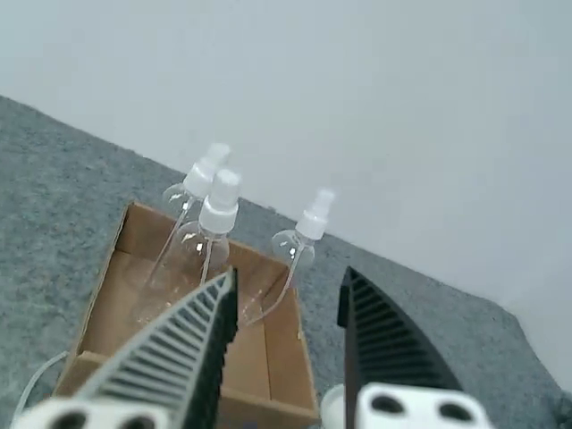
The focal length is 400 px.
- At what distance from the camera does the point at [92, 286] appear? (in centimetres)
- Approximately 36.5 cm.
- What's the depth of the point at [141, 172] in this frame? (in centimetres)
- Approximately 53.8 cm.
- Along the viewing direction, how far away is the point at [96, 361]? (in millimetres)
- About 258 mm from the camera.
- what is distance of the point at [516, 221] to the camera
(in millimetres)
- 726 mm or so.
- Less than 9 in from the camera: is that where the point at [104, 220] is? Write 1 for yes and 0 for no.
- 0
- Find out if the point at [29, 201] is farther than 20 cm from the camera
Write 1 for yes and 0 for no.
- 1
